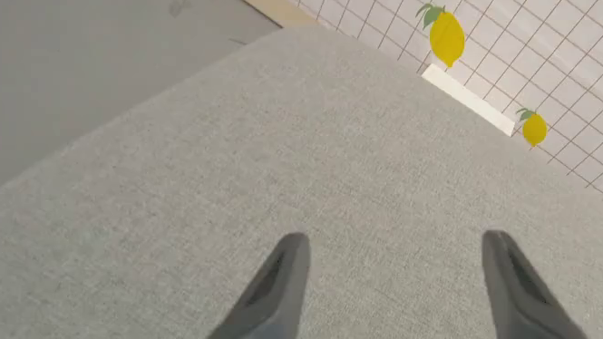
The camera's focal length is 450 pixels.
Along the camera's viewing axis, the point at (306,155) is 0.30 m out.
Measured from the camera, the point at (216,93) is 0.33 m away.
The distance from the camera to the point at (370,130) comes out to 0.33 m.
